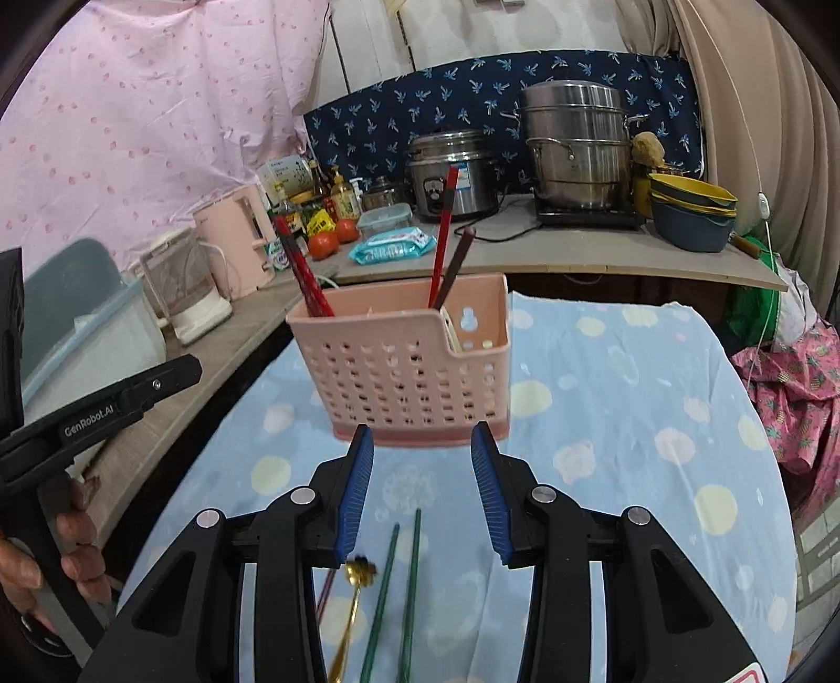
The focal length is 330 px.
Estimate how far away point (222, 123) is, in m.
0.694
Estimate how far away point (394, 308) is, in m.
0.303
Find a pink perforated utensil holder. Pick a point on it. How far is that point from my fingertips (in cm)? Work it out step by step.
Where the fingertips would meet: pixel (424, 442), depth ~ 12.9 cm
Pink perforated utensil holder: pixel (383, 366), depth ~ 26.4 cm
Forward = object depth - fingertip depth = 26.4 - 12.9 = 13.5 cm
Right of the fingertips ~ -3.2 cm
Down from the fingertips ~ -2.6 cm
Distance = sqrt(forward**2 + right**2 + down**2) = sqrt(13.5**2 + (-3.2)**2 + (-2.6)**2) = 14.1 cm
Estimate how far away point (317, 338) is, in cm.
26.1
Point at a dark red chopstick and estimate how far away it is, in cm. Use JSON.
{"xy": [453, 169], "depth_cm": 23.3}
